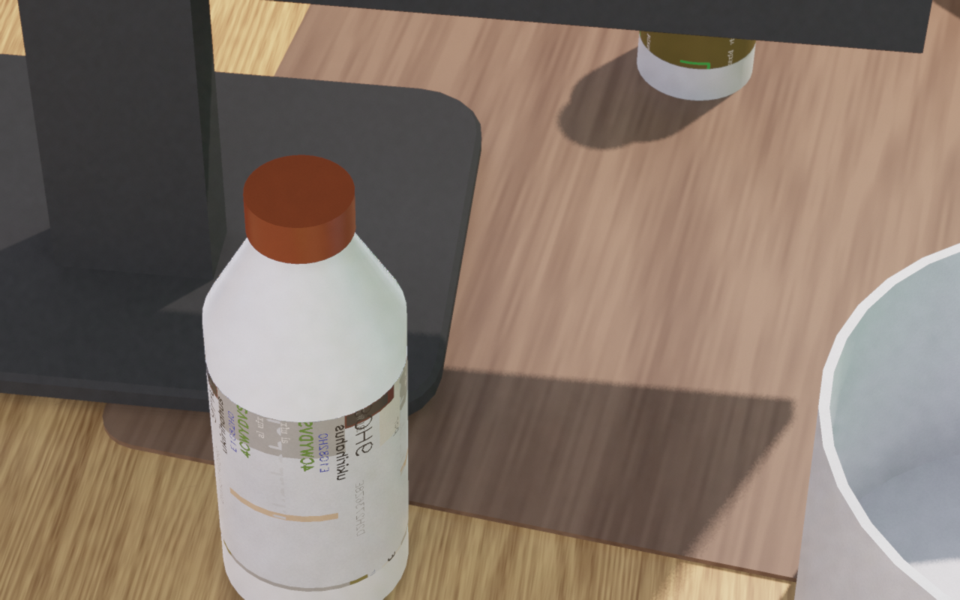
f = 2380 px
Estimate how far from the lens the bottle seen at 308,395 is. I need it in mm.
approximately 653 millimeters

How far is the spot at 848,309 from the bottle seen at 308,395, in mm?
approximately 246 millimeters

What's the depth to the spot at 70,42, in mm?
approximately 751 millimeters

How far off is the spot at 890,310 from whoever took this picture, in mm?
approximately 701 millimeters

